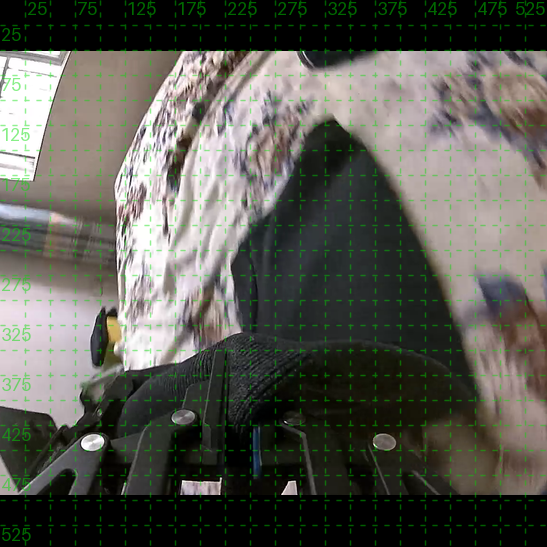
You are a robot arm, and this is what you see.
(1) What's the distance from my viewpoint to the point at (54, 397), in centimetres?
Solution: 123.1 cm
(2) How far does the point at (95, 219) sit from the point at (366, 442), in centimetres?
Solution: 177.3 cm
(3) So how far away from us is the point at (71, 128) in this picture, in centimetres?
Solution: 98.1 cm
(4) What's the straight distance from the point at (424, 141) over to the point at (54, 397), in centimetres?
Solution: 192.3 cm
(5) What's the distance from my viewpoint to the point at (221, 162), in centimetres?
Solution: 60.2 cm
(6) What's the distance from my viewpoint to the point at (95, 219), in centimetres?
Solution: 145.7 cm
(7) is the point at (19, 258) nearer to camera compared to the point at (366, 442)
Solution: No
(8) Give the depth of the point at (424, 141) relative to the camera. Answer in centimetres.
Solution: 30.7 cm
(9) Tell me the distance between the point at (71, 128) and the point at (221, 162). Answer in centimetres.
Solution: 97.4 cm
